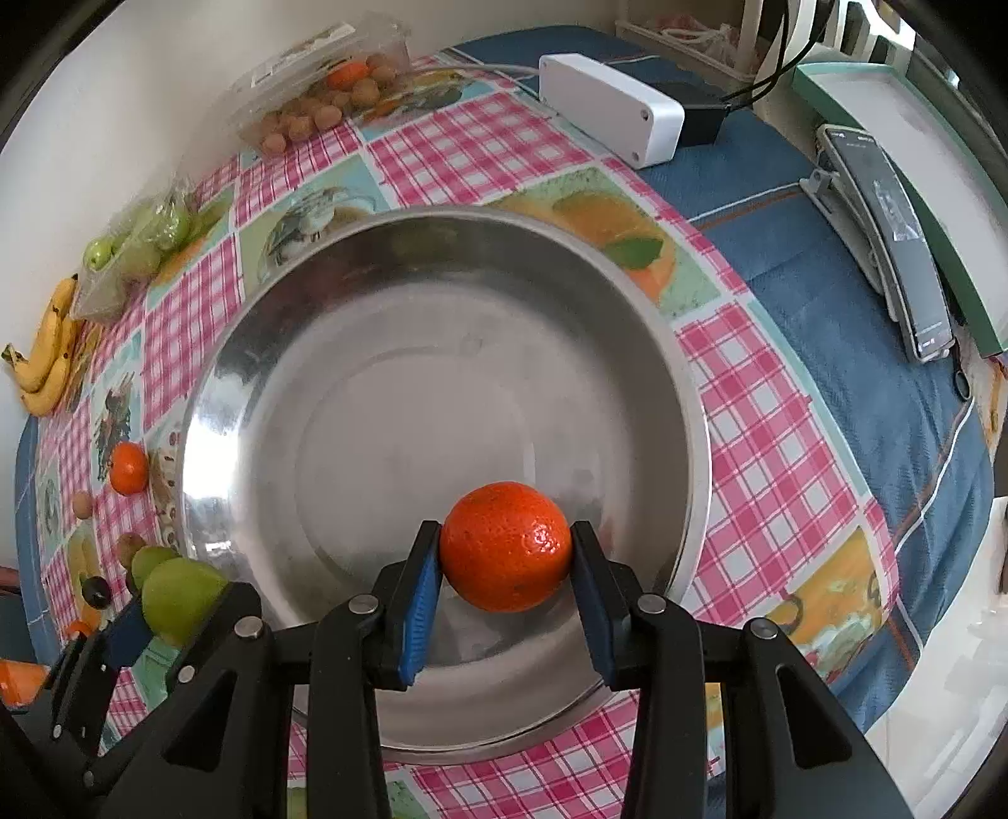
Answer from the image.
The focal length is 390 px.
Measured across, the orange at x=505, y=538 comes to four centimetres.
The orange at x=505, y=538 is at a depth of ten centimetres.
